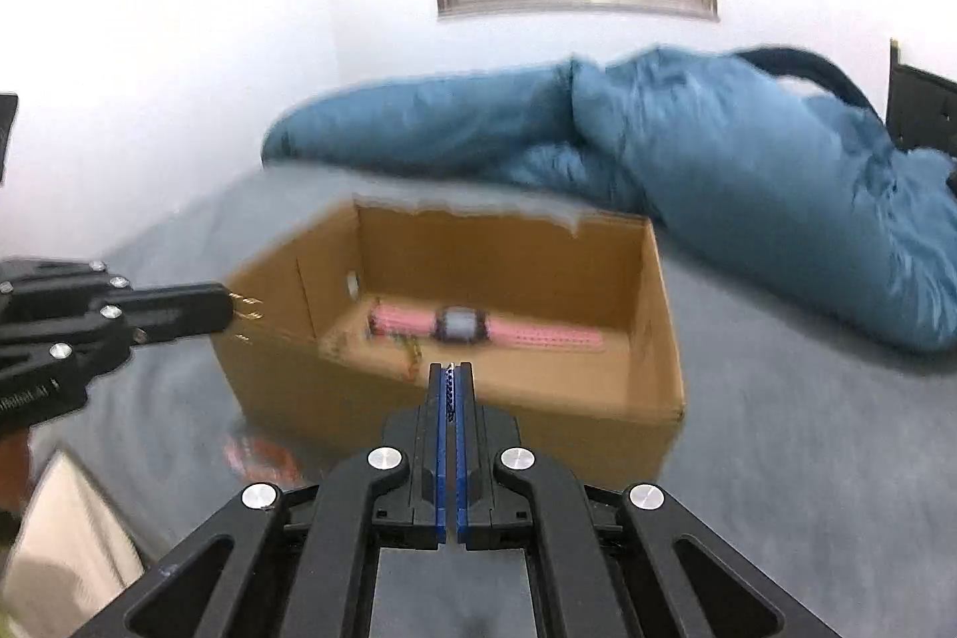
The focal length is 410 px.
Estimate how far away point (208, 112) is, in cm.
143.5
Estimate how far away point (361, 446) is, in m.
0.241
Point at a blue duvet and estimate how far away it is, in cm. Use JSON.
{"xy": [787, 190], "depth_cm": 30.8}
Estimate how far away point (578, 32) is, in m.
1.596
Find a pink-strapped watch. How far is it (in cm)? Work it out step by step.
Location: (458, 325)
Endpoints: (367, 320), (601, 333)
Apparent size = sqrt((601 - 367)**2 + (333 - 320)**2) = 234 px
Real size ~ 22.6 cm
Depth = focal length * real size / apparent size = 410 * 22.6 / 234 = 39.6 cm
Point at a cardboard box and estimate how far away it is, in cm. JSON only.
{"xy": [299, 358], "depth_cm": 21.1}
